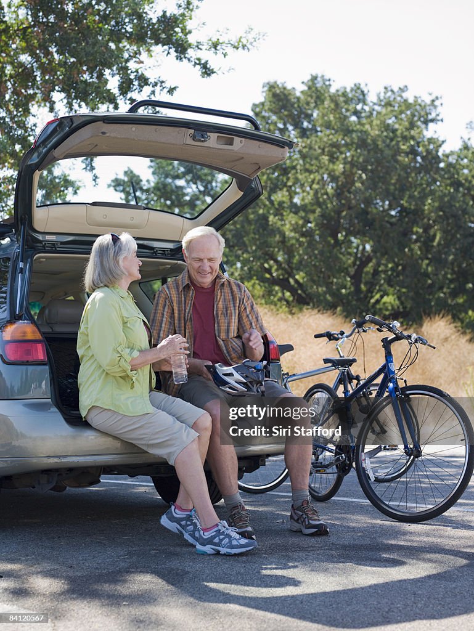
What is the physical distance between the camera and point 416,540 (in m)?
4.84

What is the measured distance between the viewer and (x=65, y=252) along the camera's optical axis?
5.84 m

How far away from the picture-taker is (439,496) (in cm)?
529

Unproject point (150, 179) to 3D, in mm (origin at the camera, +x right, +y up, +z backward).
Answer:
(-815, 1275, -8078)

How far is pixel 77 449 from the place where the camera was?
4.89 m

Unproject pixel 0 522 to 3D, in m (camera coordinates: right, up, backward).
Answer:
(-1.54, -1.35, -5.62)

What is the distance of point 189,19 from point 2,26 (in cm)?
311

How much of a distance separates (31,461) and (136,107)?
2.31 m

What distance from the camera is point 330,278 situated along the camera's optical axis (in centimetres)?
3069

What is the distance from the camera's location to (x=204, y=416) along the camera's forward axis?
4.89 m

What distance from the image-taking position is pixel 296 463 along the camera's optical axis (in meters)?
5.19

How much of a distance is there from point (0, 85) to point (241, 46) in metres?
4.18

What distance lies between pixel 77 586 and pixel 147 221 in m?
2.82

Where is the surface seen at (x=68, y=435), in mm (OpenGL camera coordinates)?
(-957, -679, -4879)

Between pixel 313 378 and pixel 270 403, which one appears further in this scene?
pixel 313 378

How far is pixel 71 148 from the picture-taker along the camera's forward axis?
17.1 feet

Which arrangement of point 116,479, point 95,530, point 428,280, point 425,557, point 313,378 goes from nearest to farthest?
1. point 425,557
2. point 95,530
3. point 116,479
4. point 313,378
5. point 428,280

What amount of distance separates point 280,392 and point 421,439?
955 mm

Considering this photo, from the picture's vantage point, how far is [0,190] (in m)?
14.1

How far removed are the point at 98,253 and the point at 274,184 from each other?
2752 centimetres

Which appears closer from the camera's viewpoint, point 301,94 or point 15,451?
point 15,451

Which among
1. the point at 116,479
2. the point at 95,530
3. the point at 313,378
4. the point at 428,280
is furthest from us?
the point at 428,280

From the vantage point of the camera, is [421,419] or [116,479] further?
[116,479]
